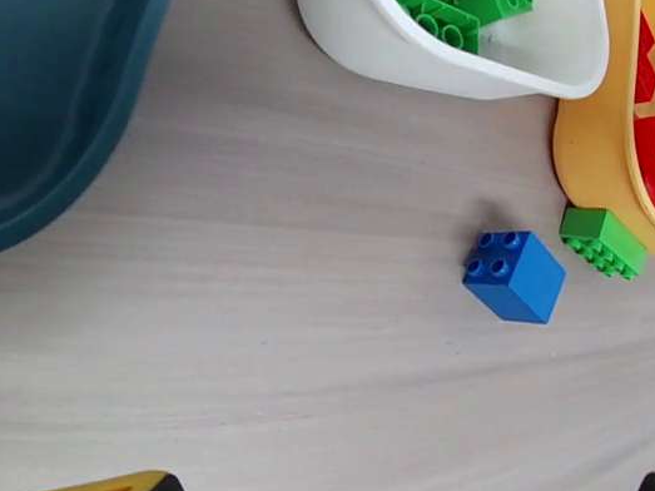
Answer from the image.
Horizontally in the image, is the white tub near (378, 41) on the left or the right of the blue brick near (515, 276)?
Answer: left
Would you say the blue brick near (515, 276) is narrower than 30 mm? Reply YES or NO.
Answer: NO
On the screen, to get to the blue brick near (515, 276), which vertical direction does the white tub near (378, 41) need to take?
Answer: down
